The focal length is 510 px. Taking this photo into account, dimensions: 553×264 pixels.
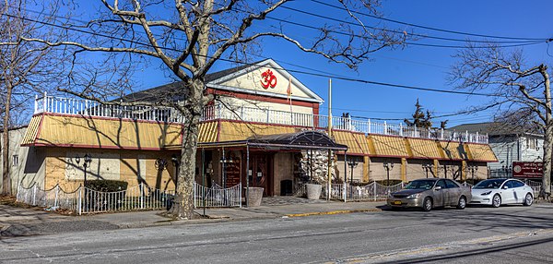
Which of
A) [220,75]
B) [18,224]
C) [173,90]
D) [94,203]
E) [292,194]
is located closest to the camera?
[18,224]

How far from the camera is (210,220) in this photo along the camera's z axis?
711 inches

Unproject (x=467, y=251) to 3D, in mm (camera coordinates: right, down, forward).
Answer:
(4090, 2552, 11000)

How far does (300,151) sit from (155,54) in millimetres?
12610

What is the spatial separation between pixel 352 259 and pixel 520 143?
48007 millimetres

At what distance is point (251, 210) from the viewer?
2127cm

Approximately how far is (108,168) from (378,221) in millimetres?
13649

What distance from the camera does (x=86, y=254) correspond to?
1052 centimetres

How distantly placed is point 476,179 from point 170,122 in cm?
2498

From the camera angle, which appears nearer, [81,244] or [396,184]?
[81,244]

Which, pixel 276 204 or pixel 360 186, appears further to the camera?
pixel 360 186

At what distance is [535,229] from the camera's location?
15164 millimetres

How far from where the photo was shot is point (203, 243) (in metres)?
12.2

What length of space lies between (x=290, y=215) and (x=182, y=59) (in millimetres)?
7504

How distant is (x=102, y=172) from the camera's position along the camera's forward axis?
24.7 meters

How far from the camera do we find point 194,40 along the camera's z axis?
53.7 ft

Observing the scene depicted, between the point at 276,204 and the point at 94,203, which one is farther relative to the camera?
the point at 276,204

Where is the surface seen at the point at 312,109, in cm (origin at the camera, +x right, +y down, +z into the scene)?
(258, -160, 3650)

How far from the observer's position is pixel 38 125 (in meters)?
22.5

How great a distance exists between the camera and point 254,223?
17.3 metres

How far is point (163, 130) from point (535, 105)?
75.7ft

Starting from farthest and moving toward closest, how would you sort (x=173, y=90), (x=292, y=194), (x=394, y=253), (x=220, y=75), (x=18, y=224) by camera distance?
(x=220, y=75) > (x=292, y=194) > (x=173, y=90) > (x=18, y=224) > (x=394, y=253)

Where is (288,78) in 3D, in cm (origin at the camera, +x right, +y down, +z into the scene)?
(84, -358, 3472)
